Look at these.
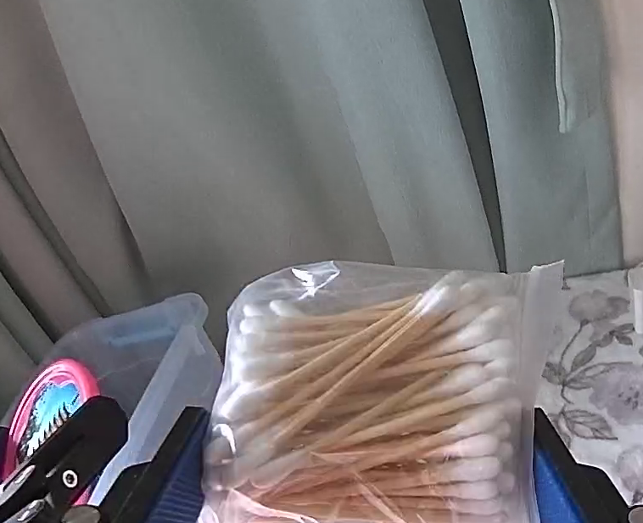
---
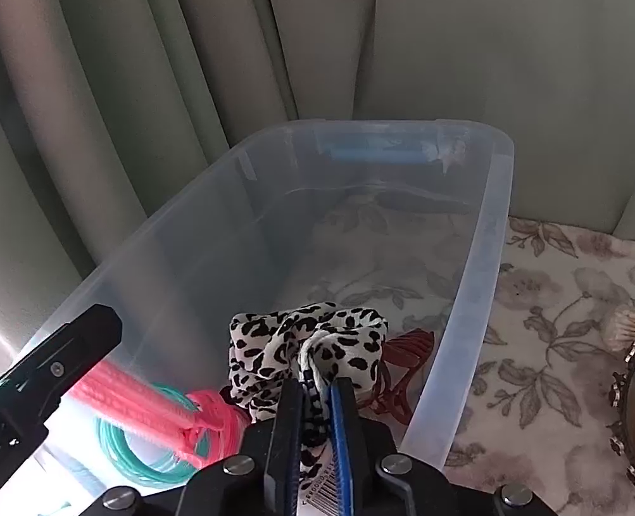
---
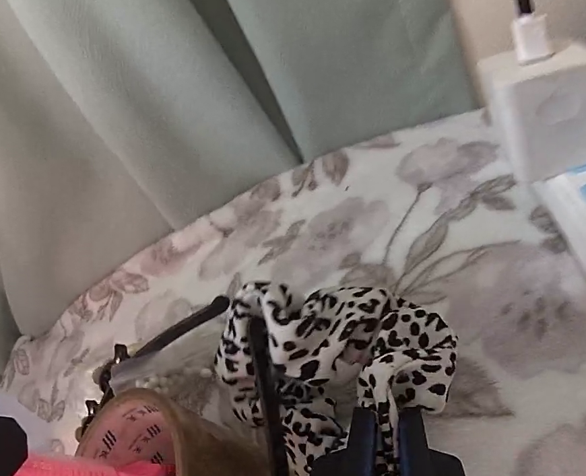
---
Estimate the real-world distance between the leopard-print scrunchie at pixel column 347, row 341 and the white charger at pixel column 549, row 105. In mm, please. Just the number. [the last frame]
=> 114
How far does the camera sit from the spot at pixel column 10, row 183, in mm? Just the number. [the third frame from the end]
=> 513
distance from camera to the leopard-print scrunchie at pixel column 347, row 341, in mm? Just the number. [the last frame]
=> 133
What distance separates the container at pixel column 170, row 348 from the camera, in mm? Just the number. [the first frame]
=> 389
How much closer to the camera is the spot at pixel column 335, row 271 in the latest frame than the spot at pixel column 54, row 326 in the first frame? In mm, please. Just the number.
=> 376
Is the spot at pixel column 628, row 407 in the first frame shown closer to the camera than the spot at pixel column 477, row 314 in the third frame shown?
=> no
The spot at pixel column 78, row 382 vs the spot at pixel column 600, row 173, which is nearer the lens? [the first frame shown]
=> spot at pixel column 78, row 382
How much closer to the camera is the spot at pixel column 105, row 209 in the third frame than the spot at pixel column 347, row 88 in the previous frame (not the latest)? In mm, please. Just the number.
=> 63
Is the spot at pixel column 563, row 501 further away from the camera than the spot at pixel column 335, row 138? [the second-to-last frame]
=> no
